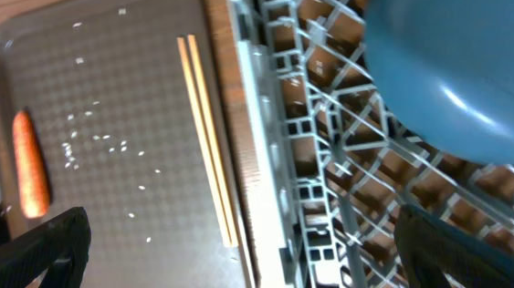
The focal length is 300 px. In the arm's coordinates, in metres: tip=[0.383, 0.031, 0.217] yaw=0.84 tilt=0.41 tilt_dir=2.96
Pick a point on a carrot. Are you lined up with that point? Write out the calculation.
Carrot: pixel (33, 188)
Spot straight below the gripper: (292, 141)
Offset right in the image ≈ -0.320 m
Offset up in the image ≈ -0.070 m
Image right, in the arm's axes = (cos(yaw), sin(yaw)) = (cos(0.84), sin(0.84)) = (0.667, 0.745)
Image up, in the arm's axes = (-sin(yaw), cos(yaw)) = (-0.745, 0.667)
Move = offset right × image right + offset up × image up = -0.320 × (0.667, 0.745) + (-0.070) × (-0.745, 0.667) = (-0.161, -0.285) m
Target = tip + move = (0.383, 0.031) + (-0.161, -0.285) = (0.222, -0.254) m
Length of the move = √((-0.161)² + (-0.285)²) = 0.327 m
Lined up (within 0.02 m)? 0.327 ≥ 0.02, so no
